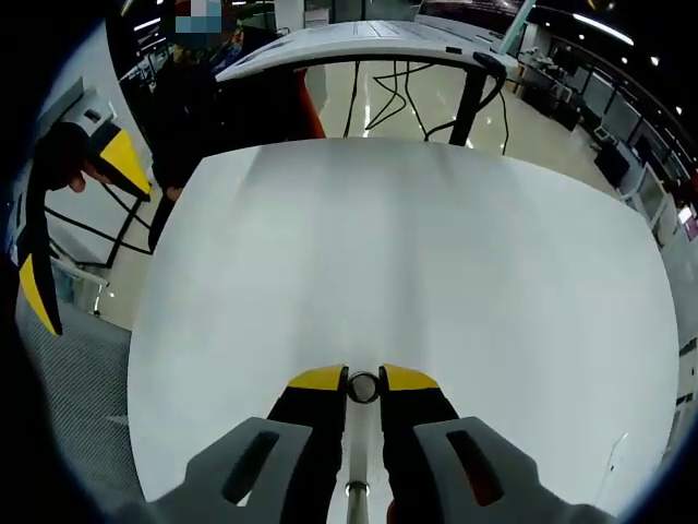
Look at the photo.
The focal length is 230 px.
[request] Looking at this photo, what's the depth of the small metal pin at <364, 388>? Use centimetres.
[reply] About 9.9 cm from the camera.
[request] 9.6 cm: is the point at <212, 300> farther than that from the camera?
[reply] Yes.
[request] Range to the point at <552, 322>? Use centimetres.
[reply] 15.6 cm or so.
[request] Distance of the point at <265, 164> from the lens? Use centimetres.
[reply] Around 24.6 cm.
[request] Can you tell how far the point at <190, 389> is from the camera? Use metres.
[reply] 0.131 m from the camera.
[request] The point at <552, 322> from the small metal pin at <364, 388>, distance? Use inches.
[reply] Looks like 7.4 in.
